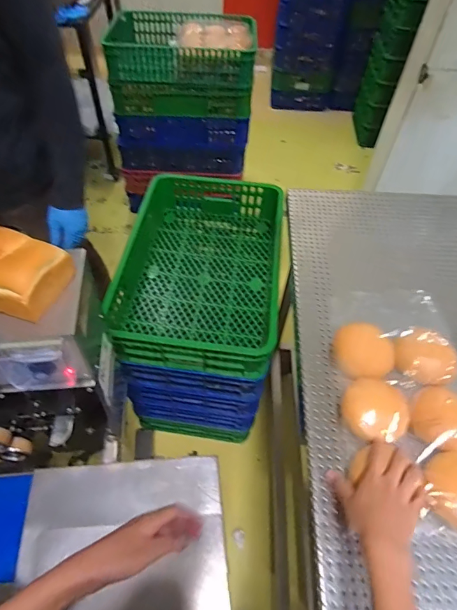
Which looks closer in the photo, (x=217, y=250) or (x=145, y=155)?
(x=217, y=250)

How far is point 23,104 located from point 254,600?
1.504 m

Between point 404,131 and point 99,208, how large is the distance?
4.967ft

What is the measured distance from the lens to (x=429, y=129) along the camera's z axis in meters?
1.563

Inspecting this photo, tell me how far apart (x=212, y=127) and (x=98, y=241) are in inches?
33.89

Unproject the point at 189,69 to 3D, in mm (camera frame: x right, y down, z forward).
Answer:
(-158, -944, 1541)

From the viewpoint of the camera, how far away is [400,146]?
1.616m

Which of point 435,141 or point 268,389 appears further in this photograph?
point 435,141

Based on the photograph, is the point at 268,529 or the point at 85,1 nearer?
the point at 268,529

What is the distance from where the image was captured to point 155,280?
1.169 meters

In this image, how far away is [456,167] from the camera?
1698 millimetres

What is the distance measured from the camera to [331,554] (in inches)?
20.81

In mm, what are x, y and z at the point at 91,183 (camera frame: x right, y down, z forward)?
(-820, -725, 2296)

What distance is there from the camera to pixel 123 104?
1.682 metres

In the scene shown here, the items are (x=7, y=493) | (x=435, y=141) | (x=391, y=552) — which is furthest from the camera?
(x=435, y=141)

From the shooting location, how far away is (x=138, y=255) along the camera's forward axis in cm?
122.6

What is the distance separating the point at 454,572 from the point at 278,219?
35.71 inches

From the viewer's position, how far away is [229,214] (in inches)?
52.63

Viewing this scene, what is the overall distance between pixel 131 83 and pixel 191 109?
0.882 ft

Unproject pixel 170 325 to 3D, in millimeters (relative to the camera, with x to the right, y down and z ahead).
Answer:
(-162, 55, 1083)

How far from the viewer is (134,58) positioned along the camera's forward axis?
150.9 centimetres

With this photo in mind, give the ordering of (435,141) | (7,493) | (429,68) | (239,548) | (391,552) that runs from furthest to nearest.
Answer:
(435,141), (429,68), (239,548), (7,493), (391,552)

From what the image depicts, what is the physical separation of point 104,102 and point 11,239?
6.506 feet
